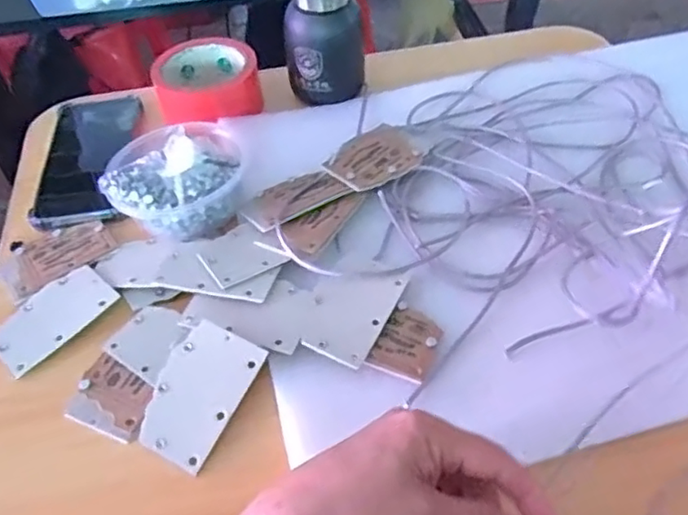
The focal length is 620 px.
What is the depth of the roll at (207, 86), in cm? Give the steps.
Edges: (151, 80), (259, 80)
True size ≈ 10.3 cm
Apparent size = 259 - 151 = 108 px
Depth = focal length × true size / apparent size = 620 × 10.3 / 108 = 59.1 cm
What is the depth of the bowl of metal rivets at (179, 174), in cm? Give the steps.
Edges: (97, 182), (240, 182)
True size ≈ 11.1 cm
Apparent size = 240 - 97 = 143 px
Depth = focal length × true size / apparent size = 620 × 11.1 / 143 = 48.1 cm
